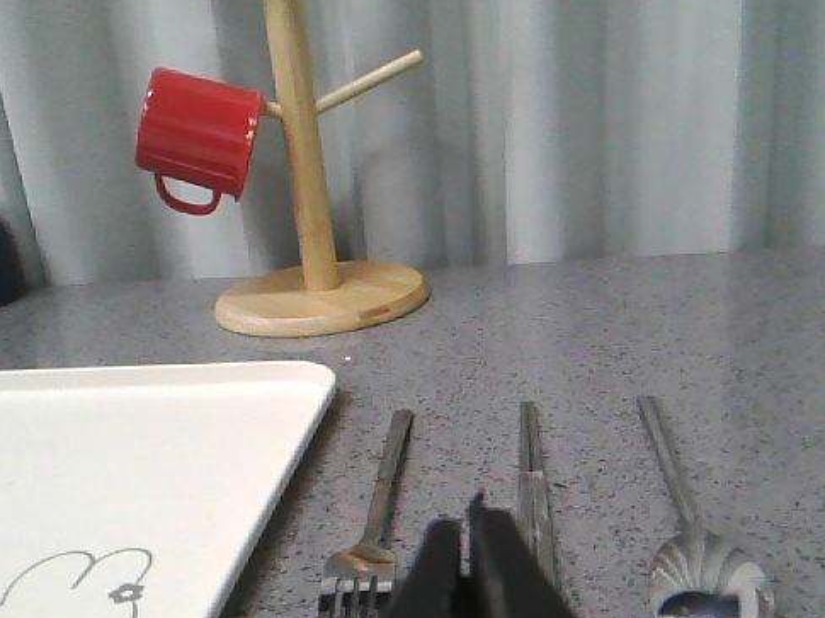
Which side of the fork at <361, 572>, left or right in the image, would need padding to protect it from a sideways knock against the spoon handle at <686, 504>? right
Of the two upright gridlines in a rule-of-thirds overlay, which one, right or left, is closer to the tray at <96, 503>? left
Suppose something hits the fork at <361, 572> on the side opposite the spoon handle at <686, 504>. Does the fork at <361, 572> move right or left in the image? right
